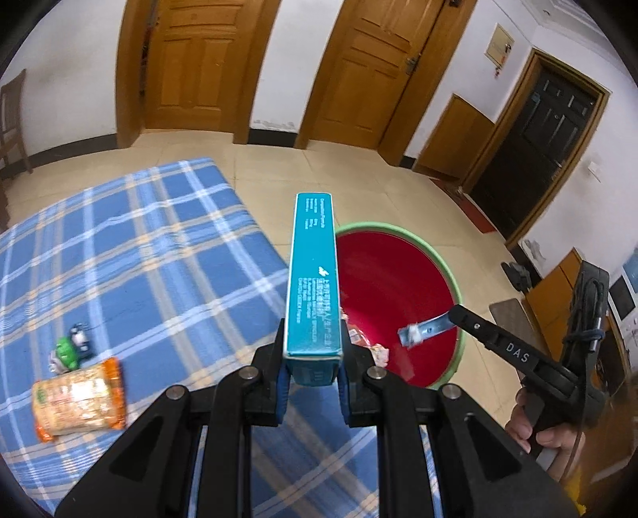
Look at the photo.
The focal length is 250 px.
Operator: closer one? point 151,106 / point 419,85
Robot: Point 151,106
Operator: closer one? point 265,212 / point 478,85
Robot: Point 265,212
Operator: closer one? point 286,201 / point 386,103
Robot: Point 286,201
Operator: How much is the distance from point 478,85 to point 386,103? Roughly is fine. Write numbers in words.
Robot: Ninety-four centimetres
